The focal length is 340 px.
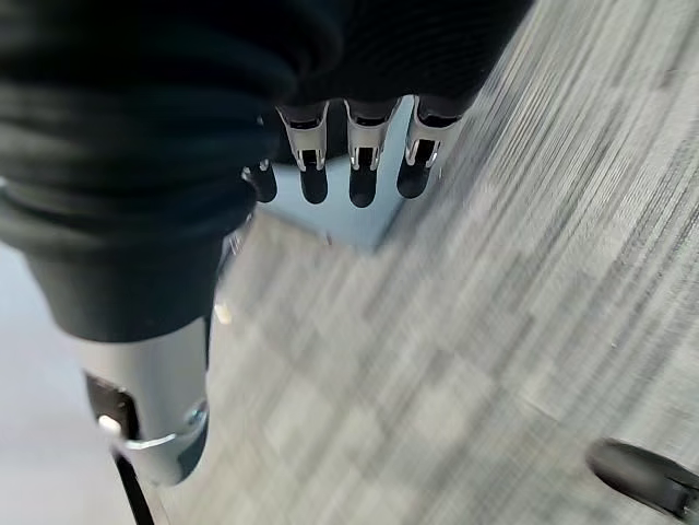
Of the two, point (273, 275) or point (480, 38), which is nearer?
point (480, 38)

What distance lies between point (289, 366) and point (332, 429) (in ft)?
0.691

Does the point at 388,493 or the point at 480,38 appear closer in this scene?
the point at 480,38

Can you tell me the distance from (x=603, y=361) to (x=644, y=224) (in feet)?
0.696

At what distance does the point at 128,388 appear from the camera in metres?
0.072

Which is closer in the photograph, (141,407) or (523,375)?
(141,407)

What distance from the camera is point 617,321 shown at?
517mm

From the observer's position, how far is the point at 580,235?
0.561 metres

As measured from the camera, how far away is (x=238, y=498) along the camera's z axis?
103.3 cm

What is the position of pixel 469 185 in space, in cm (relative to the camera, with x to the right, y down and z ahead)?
(27.5, -18.9, 69.4)

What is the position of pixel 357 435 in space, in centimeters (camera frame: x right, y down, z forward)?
(5.8, 35.8, 79.1)

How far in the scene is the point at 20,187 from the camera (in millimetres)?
52

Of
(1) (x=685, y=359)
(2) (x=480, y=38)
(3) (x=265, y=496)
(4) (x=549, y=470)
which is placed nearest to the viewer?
(2) (x=480, y=38)

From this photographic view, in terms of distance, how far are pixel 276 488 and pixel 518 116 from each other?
3.436 feet

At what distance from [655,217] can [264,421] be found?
0.980 meters

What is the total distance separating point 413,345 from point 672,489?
42.1 cm

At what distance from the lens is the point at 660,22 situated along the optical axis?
0.521 metres

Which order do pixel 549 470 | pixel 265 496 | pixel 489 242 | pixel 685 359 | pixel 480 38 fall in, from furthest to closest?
1. pixel 265 496
2. pixel 489 242
3. pixel 549 470
4. pixel 685 359
5. pixel 480 38

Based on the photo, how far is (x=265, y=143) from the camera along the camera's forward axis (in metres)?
0.071

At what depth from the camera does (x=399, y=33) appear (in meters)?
0.067

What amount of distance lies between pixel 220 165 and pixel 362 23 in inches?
1.50

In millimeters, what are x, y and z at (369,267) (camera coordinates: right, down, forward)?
(90, -29, 831)

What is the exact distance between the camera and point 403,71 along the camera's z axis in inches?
2.98
